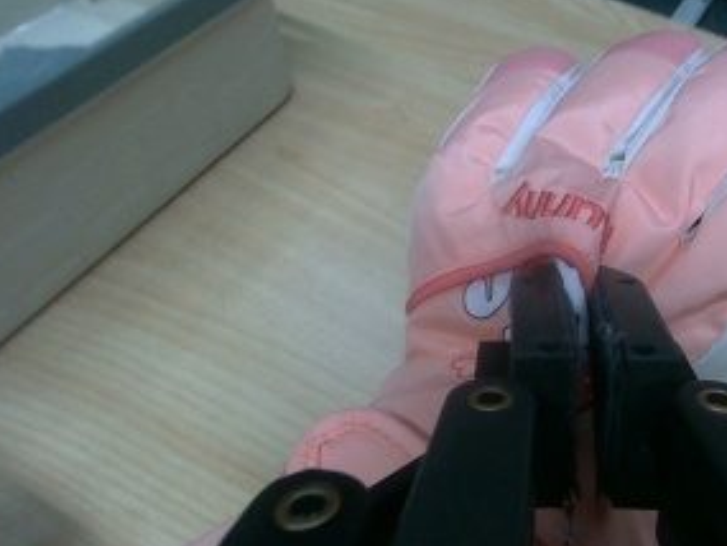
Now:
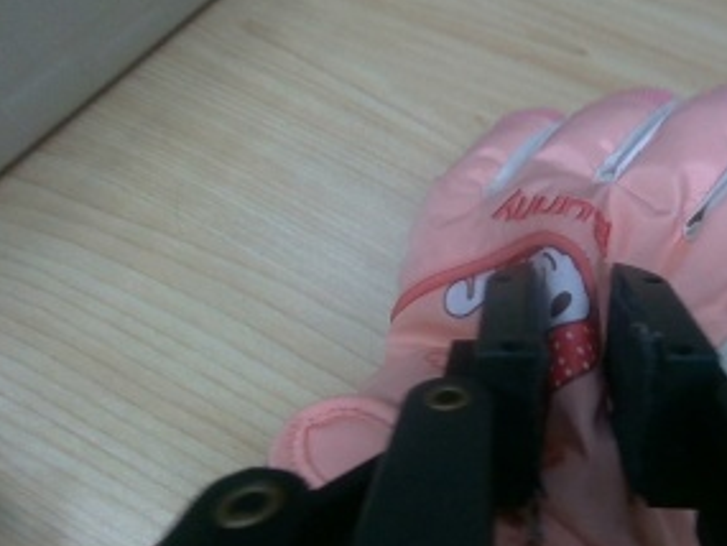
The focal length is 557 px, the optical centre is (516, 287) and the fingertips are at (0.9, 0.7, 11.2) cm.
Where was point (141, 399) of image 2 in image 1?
[195, 454]
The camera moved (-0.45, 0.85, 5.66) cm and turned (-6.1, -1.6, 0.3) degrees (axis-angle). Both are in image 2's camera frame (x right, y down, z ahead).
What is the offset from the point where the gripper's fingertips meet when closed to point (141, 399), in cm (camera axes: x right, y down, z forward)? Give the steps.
Same point in image 1: (195, 454)
Lens distortion: small
Corrected for the turn = (195, 454) rotated by (6.1, 1.6, -0.3) degrees = (224, 391)
Parallax in x = 224 - 141 = 83 px
Pixels from centre = 224 - 516 = -292 px
Depth = (focal length · move right - pixels from centre · move ahead) / parallax = (557 · (-0.45) - (-292) · 5.66) / 83 = (-250.65 - (-1652.72)) / 83 = 1402.07 / 83 = 16.9 cm
Right of the camera = (x - centre x) · depth / focal length = (141 - 516) · 16.9 / 557 = -11.4 cm
Down from the camera = (y - centre y) · depth / focal length = (399 - 287) · 16.9 / 557 = 3.4 cm
From the fingertips = (right, down, depth) - fingertips = (-11.4, 3.4, 16.9) - (0.9, 0.7, 11.2) = (-12.3, 2.7, 5.7) cm
Is that point where the fingertips would close? no
